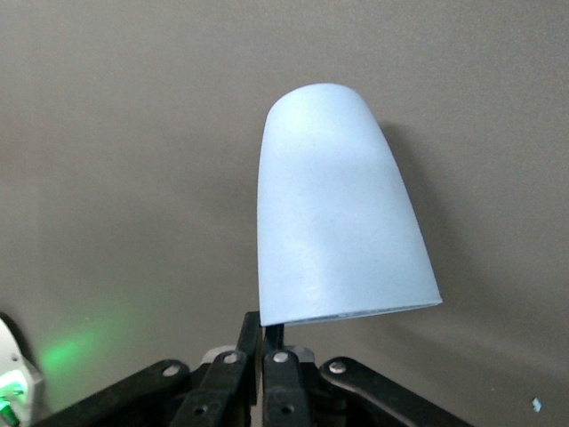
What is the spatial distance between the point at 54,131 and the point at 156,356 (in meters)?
0.262

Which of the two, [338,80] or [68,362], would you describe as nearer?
[338,80]

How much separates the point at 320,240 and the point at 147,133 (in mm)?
237

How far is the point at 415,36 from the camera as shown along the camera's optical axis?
0.590 ft

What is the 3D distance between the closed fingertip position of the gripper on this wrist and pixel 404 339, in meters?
0.099

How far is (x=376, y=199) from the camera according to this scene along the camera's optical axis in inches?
4.81

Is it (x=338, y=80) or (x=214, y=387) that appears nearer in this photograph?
(x=214, y=387)

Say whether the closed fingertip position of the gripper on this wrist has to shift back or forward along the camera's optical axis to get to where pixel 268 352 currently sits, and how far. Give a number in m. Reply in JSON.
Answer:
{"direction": "back", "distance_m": 0.040}

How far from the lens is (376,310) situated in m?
0.105

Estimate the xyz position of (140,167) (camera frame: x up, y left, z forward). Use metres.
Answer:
(0.045, 0.131, 0.308)

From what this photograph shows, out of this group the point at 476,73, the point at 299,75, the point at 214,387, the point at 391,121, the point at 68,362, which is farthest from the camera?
the point at 68,362

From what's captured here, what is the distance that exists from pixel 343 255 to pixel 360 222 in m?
0.013

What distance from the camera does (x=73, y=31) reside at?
0.318 m

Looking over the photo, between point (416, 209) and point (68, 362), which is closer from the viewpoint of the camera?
point (416, 209)

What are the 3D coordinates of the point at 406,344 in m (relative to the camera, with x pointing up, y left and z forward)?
(-0.080, -0.075, 0.215)

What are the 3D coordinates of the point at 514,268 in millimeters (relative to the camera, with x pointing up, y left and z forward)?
(-26, -118, 178)

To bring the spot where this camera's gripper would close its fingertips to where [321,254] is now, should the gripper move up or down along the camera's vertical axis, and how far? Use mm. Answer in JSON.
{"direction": "up", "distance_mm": 50}

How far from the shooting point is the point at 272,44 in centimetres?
22.2

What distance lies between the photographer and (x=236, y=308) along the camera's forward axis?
282mm

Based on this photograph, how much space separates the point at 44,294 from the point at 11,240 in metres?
0.095

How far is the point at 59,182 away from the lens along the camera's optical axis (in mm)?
381

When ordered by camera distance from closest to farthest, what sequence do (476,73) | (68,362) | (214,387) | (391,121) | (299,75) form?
(214,387) → (476,73) → (391,121) → (299,75) → (68,362)

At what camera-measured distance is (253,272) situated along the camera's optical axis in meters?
0.266

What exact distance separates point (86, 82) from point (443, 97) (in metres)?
0.314

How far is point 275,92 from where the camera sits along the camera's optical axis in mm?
227

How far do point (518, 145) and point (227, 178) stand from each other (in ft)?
0.606

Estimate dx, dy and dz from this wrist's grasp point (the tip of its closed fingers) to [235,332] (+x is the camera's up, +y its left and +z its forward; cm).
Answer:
(-3.4, 3.3, 12.4)
